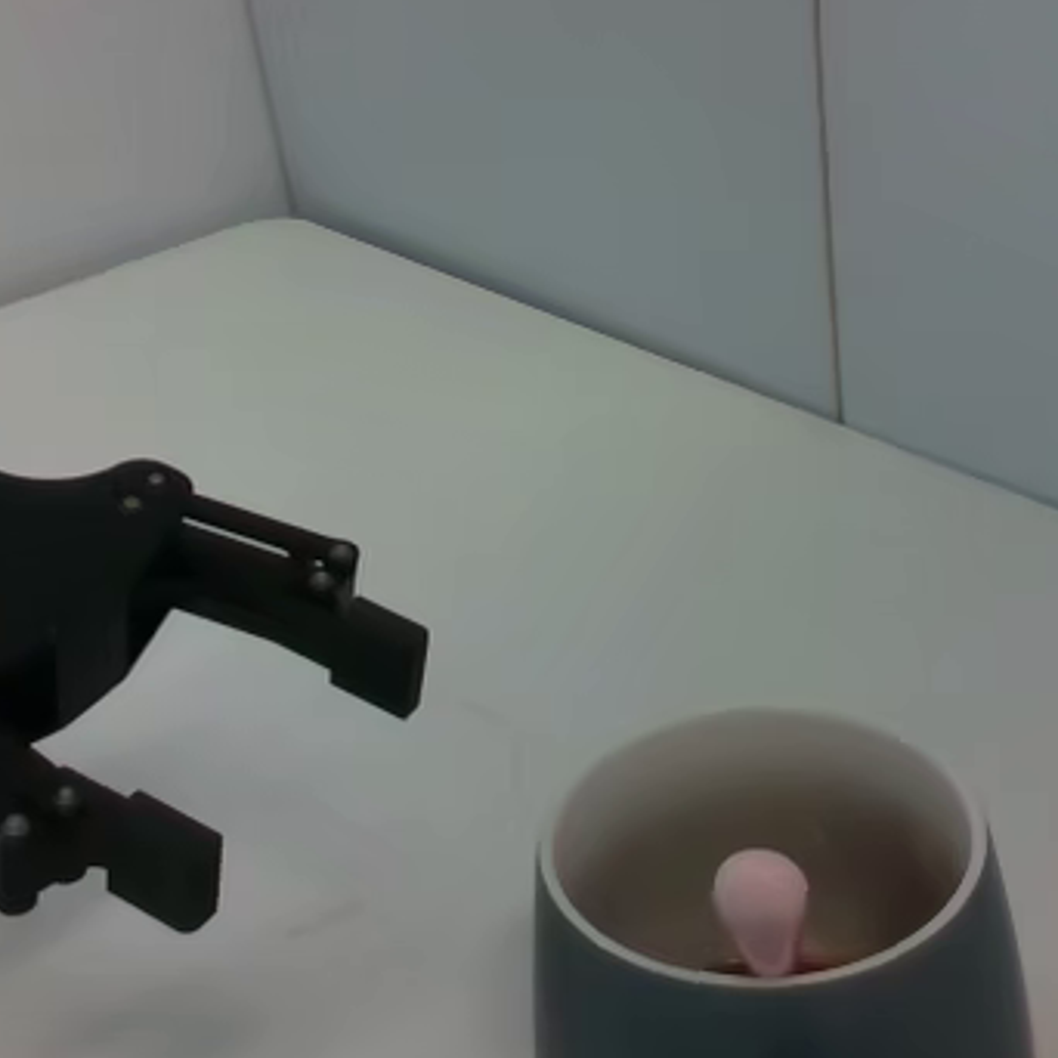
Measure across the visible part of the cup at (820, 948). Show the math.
True size: about 8.6 cm
Edge pixels: (533, 948), (1016, 948)
Size in pixels = 1016 - 533 = 483 px
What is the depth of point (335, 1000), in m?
0.428
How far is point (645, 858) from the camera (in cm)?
36.4
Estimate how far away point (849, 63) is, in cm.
57.8
